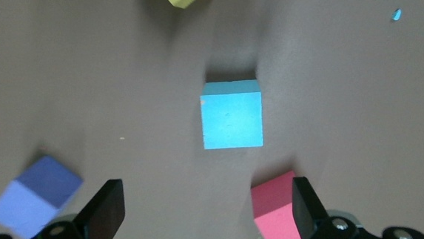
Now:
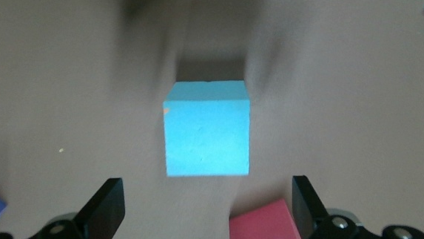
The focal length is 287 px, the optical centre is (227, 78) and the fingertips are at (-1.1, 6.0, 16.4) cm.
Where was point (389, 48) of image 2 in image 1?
[366, 49]
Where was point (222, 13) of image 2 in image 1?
[238, 30]
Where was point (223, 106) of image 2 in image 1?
[242, 98]
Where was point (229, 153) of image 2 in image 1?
[248, 131]
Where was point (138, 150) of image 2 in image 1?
[180, 133]
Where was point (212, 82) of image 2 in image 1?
[233, 81]
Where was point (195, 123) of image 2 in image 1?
[223, 111]
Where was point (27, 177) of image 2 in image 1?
[97, 159]
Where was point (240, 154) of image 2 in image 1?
[256, 131]
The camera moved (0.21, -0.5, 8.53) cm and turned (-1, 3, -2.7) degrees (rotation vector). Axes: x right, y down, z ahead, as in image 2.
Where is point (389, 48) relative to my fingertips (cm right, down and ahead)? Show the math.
Match in image 1: (366, 49)
Lens distortion: small
Corrected for the turn = (366, 49) rotated by (1, -3, 2.7) degrees = (349, 51)
Disparity in x = 349 - 389 = -40 px
Pixels from centre = 349 - 227 = 122 px
Depth = (focal length * move right - pixels from centre * move ahead) / disparity = (287 * 0.21 - 122 * 8.53) / (-40) = (60.27 - 1040.66) / (-40) = -980.39 / (-40) = 24.5 cm
Right of the camera: about 14.0 cm
Down from the camera: about -2.6 cm
Offset = (right, down, depth) - fingertips = (14.0, -2.6, 24.5) - (-1.1, 6.0, 16.4) = (15.1, -8.6, 8.1) cm
Between the fingers? no
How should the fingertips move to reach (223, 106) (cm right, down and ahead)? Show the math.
Match in image 1: (242, 98)
Lens distortion: small
Corrected for the turn = (242, 98) rotated by (1, -3, 2.7) degrees = (226, 93)
Disparity in y = 93 - 106 = -13 px
Pixels from centre = 93 - 78 = 15 px
Depth = (focal length * move down - pixels from centre * move ahead) / disparity = (287 * (-0.5) - 15 * 8.53) / (-13) = (-143.5 - 127.95) / (-13) = -271.45 / (-13) = 20.9 cm
Right of the camera = (x - centre x) * depth / focal length = (223 - 227) * 20.9 / 287 = -0.3 cm
Down from the camera = (y - centre y) * depth / focal length = (106 - 78) * 20.9 / 287 = 2.0 cm
Offset = (right, down, depth) - fingertips = (-0.3, 2.0, 20.9) - (-1.1, 6.0, 16.4) = (0.8, -4.0, 4.5) cm
Between the fingers? no
